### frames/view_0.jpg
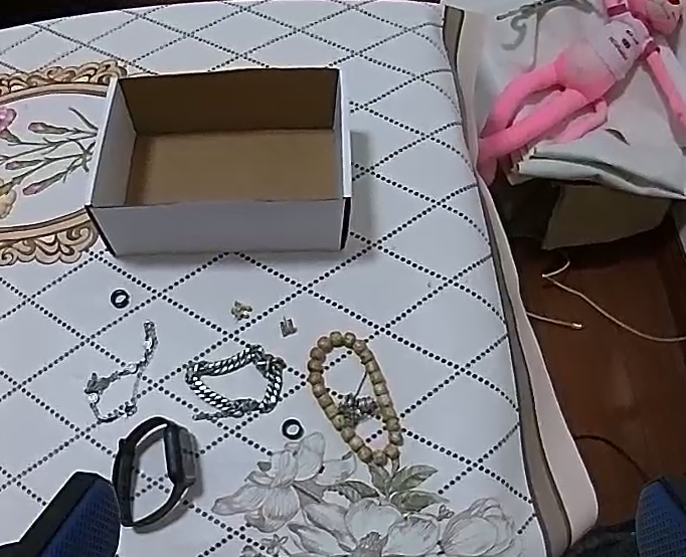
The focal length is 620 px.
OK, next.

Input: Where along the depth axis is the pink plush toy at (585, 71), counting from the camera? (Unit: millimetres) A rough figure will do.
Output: 858
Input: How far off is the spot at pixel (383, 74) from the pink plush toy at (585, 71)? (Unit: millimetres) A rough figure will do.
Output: 478
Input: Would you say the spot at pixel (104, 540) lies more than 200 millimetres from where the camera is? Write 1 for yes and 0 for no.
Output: 0
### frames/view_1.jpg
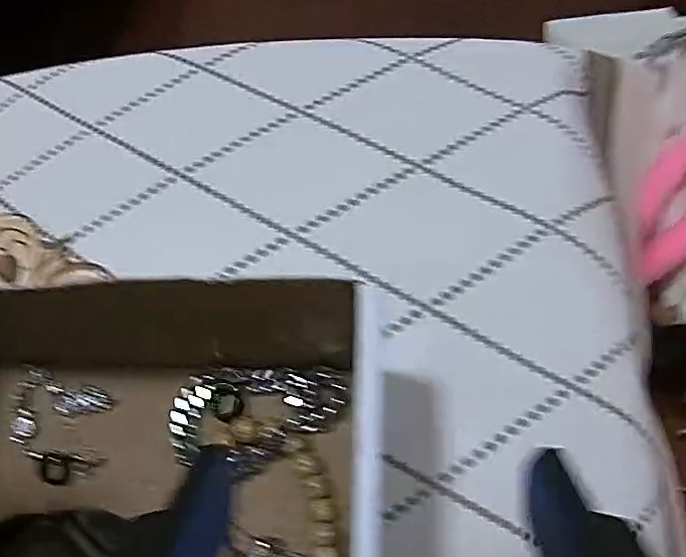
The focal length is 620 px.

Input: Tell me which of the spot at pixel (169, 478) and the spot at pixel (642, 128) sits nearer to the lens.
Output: spot at pixel (169, 478)
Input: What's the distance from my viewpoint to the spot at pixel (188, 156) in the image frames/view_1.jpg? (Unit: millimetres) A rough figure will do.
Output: 276
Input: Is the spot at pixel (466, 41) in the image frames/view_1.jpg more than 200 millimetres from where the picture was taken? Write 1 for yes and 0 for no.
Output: 1
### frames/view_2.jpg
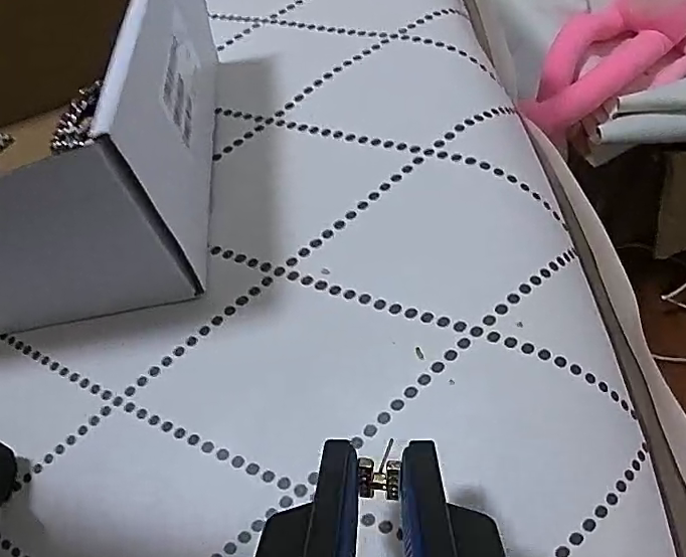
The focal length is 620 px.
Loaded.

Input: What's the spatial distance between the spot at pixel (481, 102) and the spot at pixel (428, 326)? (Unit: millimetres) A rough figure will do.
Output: 91
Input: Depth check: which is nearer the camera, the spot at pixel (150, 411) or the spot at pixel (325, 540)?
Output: spot at pixel (325, 540)
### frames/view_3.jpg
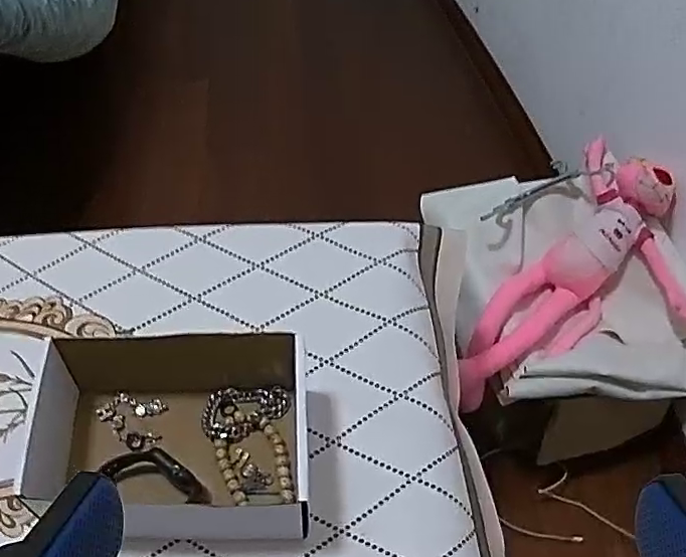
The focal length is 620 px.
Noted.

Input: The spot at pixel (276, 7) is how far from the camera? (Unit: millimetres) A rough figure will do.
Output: 1851
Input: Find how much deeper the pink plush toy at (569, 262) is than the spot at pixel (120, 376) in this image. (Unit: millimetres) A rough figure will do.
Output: 426
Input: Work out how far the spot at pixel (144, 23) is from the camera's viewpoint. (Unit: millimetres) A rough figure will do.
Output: 1759
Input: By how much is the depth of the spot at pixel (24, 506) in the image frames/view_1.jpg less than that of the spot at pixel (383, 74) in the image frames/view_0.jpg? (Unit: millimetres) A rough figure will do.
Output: 331
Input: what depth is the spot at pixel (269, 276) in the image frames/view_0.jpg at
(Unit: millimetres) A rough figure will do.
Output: 448
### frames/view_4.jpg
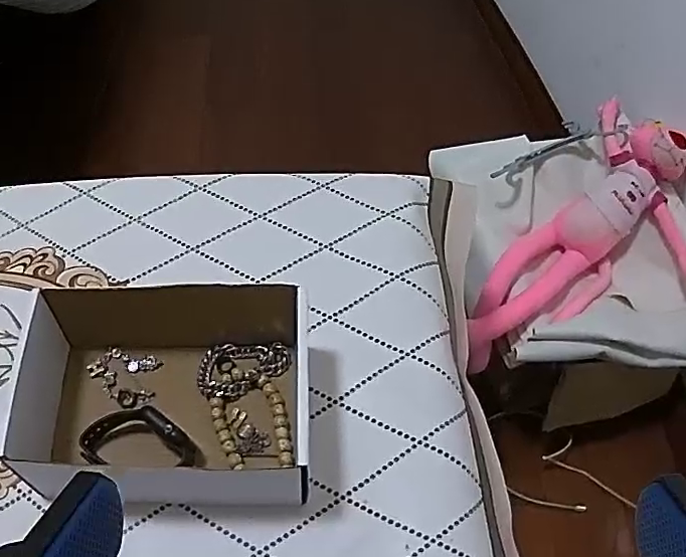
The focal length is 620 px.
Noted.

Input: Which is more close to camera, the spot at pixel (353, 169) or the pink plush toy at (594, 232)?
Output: pink plush toy at (594, 232)
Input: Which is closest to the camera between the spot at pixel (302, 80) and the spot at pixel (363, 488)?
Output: spot at pixel (363, 488)
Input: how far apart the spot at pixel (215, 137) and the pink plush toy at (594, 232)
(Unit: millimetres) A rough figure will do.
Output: 772
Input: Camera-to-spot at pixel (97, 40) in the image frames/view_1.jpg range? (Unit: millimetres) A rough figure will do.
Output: 967
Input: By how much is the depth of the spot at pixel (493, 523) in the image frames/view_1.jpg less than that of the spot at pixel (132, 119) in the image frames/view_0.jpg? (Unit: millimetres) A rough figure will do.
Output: 277
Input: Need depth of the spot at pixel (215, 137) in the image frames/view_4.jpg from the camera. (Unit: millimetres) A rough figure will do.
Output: 1229
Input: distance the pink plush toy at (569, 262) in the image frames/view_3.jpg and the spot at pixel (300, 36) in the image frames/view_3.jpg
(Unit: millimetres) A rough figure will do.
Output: 1198
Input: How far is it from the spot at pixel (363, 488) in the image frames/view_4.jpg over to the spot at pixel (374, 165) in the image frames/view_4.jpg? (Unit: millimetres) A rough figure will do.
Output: 902
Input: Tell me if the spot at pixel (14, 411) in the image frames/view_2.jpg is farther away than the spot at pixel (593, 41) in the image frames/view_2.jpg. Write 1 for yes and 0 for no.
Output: 0
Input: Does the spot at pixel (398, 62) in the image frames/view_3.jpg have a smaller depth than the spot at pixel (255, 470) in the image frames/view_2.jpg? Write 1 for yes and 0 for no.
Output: 0
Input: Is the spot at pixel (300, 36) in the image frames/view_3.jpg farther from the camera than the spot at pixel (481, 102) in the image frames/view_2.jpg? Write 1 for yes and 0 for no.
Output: 1
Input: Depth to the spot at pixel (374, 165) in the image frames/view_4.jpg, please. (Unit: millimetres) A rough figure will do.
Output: 1204
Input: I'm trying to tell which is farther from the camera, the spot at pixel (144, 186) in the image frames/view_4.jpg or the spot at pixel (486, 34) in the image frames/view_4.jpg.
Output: spot at pixel (486, 34) in the image frames/view_4.jpg
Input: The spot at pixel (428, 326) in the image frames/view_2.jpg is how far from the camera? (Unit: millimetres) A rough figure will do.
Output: 170
